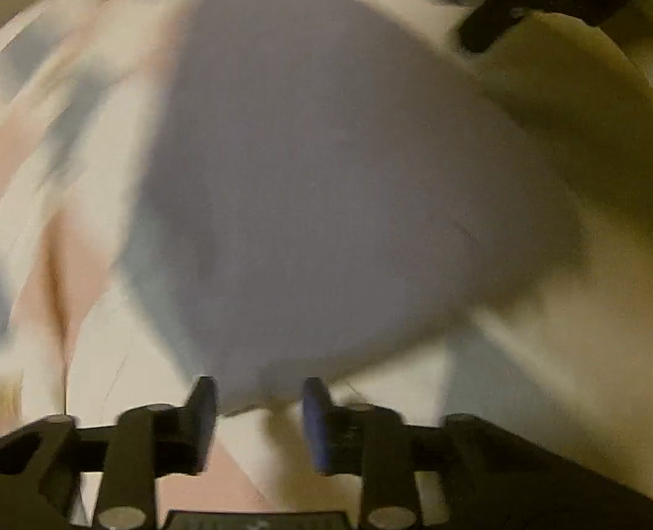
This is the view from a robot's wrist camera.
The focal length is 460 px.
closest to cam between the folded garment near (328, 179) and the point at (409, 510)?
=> The point at (409, 510).
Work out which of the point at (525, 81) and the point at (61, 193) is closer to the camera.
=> The point at (525, 81).
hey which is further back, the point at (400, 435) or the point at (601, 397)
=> The point at (601, 397).
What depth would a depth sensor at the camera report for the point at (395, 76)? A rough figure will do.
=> 0.27 metres.
